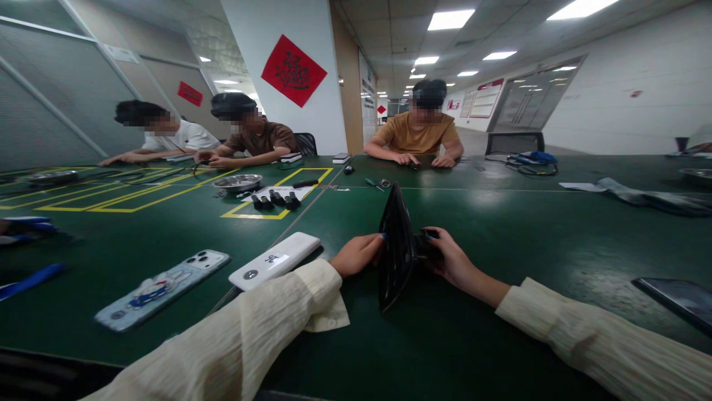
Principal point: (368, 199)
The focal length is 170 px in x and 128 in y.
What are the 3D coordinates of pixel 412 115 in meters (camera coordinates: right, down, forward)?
(0.289, -0.730, 1.129)

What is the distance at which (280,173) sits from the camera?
91.2cm

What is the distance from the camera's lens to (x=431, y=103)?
92.9cm

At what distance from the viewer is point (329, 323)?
0.227 metres

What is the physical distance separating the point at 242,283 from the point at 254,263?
0.042 metres

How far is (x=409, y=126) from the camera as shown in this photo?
1179mm

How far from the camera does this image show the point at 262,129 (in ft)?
3.969

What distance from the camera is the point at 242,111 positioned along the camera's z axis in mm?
1020

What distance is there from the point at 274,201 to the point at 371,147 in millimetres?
778

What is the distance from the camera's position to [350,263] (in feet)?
0.879

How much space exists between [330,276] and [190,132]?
86.66 inches

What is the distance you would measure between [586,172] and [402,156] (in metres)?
0.899

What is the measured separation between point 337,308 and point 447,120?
1.397 meters

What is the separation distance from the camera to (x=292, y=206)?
0.544m

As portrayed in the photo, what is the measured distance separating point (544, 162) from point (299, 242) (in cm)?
129.5

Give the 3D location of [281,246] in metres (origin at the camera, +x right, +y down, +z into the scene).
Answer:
(-0.169, 0.121, 0.337)

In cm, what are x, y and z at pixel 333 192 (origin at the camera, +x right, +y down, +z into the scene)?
(-13.4, -3.5, 65.6)

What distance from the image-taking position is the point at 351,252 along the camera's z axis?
282 mm
